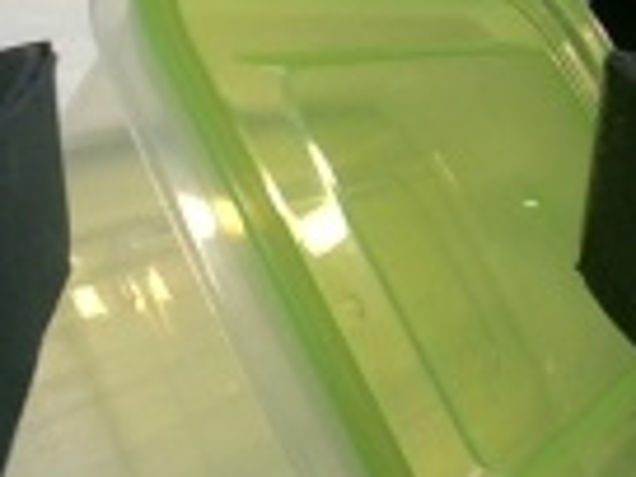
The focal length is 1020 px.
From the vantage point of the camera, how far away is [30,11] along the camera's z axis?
18.2cm

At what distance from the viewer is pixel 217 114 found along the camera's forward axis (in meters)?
0.117

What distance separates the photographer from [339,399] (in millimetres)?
112

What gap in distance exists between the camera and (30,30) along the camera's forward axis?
0.180 m

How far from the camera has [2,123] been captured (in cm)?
8.5

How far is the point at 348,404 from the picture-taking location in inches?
4.43

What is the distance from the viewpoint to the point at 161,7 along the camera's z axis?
11.7 cm

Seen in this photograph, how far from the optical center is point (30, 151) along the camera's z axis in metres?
0.092
